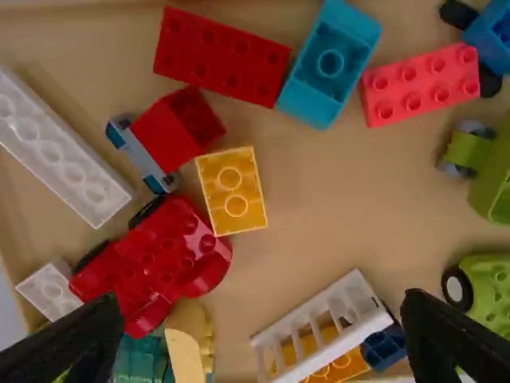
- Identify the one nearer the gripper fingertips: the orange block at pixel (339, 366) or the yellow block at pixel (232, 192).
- the yellow block
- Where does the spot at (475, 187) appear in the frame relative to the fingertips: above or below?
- above
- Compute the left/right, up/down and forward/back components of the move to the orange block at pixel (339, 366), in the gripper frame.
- 5.4 cm right, 13.2 cm down, 7.2 cm forward
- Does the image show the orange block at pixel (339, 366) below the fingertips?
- yes
